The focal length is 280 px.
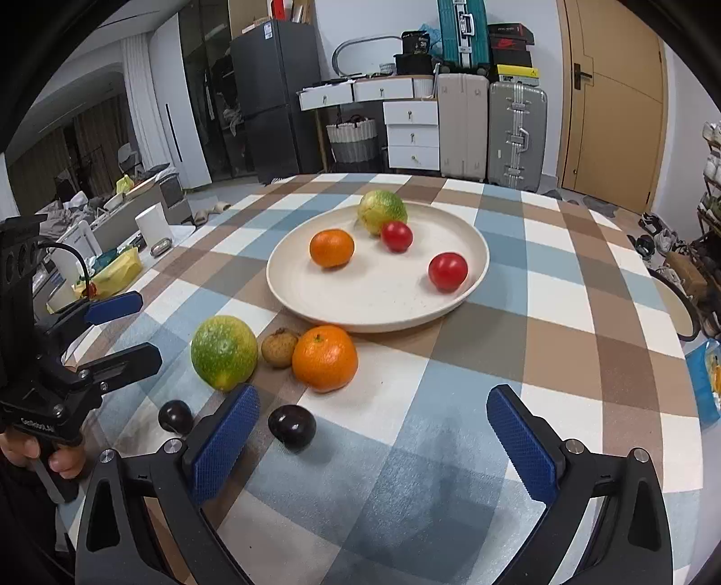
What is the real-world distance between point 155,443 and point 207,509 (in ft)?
0.241

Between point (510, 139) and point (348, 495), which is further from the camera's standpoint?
point (510, 139)

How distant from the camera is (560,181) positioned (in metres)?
1.599

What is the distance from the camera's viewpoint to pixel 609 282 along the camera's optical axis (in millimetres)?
215

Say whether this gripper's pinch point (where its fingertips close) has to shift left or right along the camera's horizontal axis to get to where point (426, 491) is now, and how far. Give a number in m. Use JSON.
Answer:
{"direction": "right", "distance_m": 0.026}

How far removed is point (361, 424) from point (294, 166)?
222.9cm

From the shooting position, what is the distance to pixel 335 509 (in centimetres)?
11.6

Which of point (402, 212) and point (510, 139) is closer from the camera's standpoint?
point (402, 212)

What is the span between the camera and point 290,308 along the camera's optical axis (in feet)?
0.616

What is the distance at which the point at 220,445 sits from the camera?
0.241ft

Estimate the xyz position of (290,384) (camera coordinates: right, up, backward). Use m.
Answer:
(-0.056, -0.049, -0.176)

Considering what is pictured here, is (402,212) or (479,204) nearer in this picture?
(402,212)

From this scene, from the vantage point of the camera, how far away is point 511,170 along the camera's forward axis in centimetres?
133.6

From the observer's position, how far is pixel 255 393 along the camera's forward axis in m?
0.110

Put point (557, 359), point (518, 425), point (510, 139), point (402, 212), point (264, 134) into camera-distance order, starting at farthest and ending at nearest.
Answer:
point (264, 134), point (510, 139), point (402, 212), point (557, 359), point (518, 425)

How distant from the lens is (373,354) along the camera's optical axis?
0.188 m

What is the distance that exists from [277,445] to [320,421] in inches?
1.23

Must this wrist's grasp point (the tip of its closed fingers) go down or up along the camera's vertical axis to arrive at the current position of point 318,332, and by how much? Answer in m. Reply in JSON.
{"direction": "up", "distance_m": 0.024}

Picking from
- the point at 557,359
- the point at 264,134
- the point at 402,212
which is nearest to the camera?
the point at 557,359

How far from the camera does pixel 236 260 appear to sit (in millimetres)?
305

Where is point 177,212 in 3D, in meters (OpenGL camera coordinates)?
(-1.267, 0.644, -1.373)

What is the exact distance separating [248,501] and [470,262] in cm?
25.1

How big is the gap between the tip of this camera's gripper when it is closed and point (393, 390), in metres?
0.041

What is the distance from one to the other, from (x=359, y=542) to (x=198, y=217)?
2.219 metres

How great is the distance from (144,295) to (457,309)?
0.390m

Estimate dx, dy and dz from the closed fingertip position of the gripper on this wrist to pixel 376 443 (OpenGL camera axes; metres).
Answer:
(0.000, -0.037, -0.014)

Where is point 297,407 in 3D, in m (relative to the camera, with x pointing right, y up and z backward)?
(-0.042, -0.053, -0.142)
